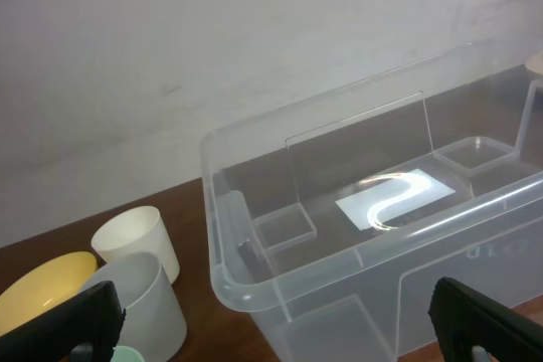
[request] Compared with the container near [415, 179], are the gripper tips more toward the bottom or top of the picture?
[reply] The gripper tips are nearer the bottom of the picture than the container near [415, 179].
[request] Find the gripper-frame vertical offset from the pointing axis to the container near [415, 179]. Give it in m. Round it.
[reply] The gripper should go 0.11 m down.
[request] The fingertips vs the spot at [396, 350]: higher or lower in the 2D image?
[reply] The fingertips are higher in the 2D image.
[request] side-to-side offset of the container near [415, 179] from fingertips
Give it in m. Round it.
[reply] Should be 0.18 m to the right.
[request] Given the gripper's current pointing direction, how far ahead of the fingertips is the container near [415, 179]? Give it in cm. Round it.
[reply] Something like 31 cm.
